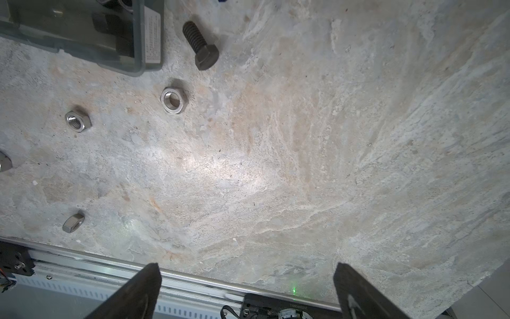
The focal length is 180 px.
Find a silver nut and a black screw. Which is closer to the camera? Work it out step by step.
Silver nut: at (77, 118), depth ≈ 20.4 cm
Black screw: at (206, 51), depth ≈ 15.6 cm
Comparison: 15.6 < 20.4
Closer: black screw
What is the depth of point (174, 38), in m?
0.17
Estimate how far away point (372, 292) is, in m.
0.07
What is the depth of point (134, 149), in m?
0.23
